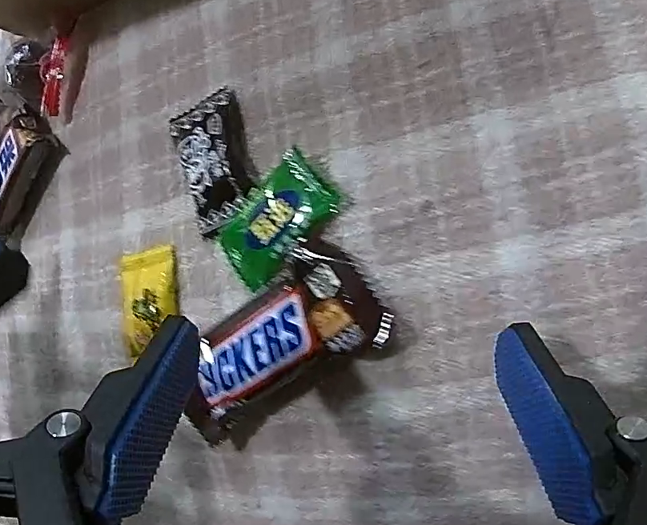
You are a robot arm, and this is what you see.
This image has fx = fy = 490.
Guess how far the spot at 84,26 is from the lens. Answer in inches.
8.2 in
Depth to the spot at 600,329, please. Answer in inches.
4.9 in
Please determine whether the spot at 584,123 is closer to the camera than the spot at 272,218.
Yes
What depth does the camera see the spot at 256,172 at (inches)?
6.7 in
